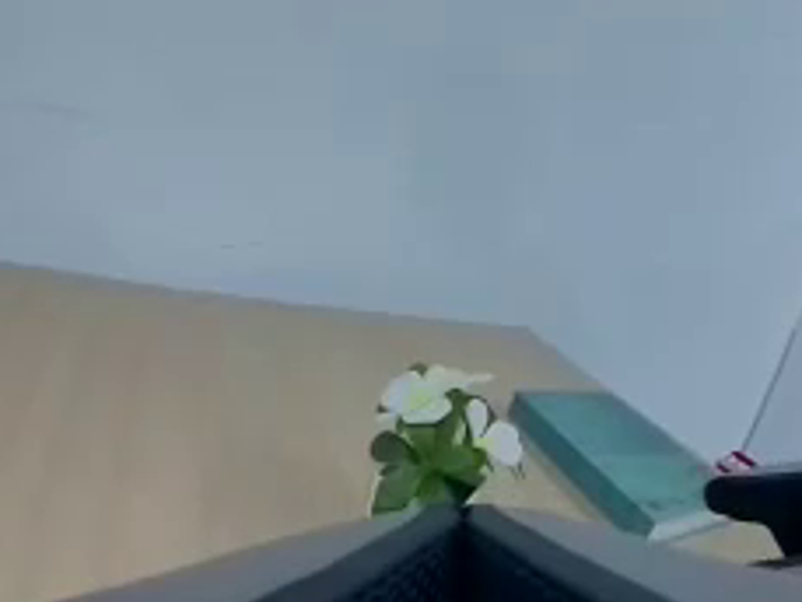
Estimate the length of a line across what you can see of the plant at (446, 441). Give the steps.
Real span ≈ 9.8 cm
Edge pixels: (372, 441), (516, 441)
Span in the image = 516 − 372 = 144 px
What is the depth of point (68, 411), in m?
0.393
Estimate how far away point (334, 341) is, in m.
0.744
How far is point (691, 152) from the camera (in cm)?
118.3
